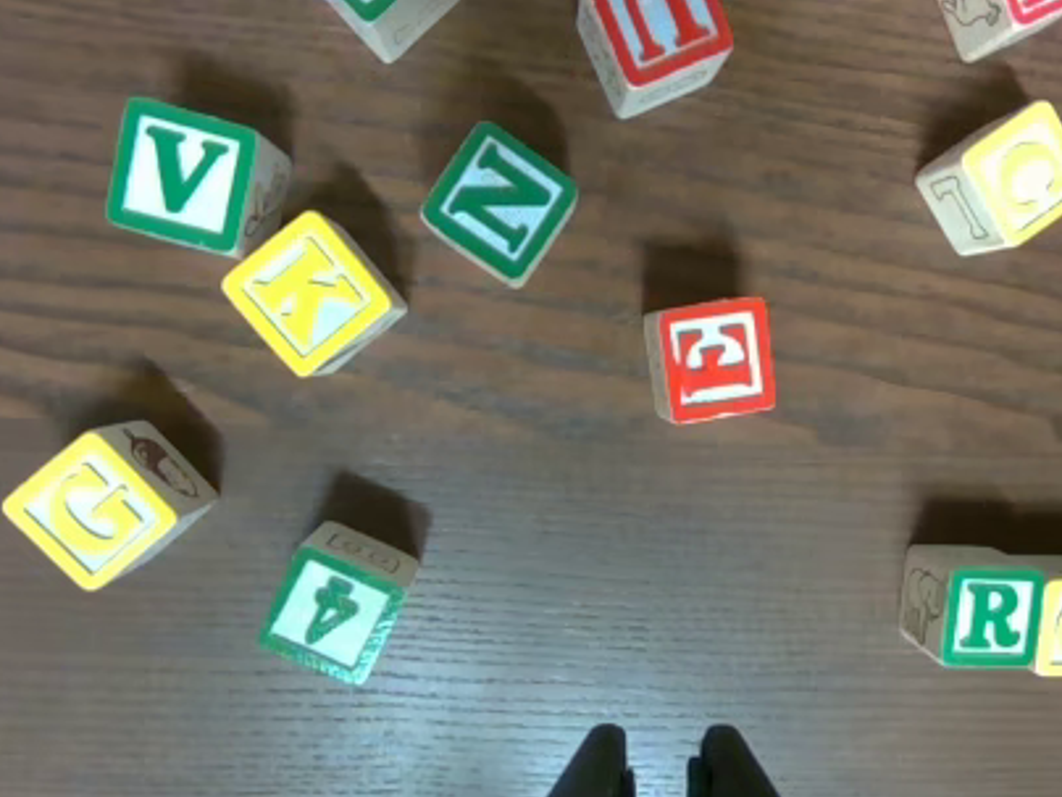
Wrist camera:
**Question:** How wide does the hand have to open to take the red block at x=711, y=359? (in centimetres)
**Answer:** 3.1 centimetres

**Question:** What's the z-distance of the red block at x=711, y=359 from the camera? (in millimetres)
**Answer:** 227 millimetres

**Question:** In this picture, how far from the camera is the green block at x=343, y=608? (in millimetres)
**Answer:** 222 millimetres

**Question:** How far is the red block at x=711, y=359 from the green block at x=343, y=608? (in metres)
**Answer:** 0.116 metres

